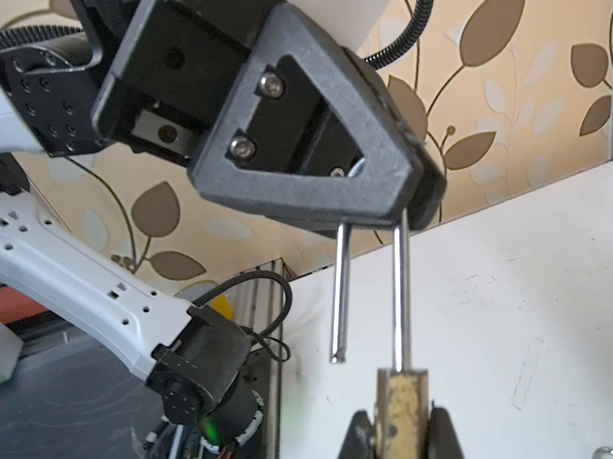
Does the surface at <63, 7> fall at a range of less than 40 centimetres from the camera? Reply YES or NO.
NO
In the actual world, the surface at <542, 437> is how far from the surface at <508, 442>?
3.3 centimetres
Distance of the surface at <495, 226> from the lens?
59.9 centimetres
Between the surface at <63, 7> and the surface at <229, 162>, how far is it?
59.2 centimetres
Camera-to-surface at <229, 162> range?
13.0 centimetres
Please compute the straight-line distance between the surface at <564, 302> and the surface at <495, 226>.
19.6 centimetres
Along the viewing direction, how far away is the surface at <542, 437>?
33.0 centimetres
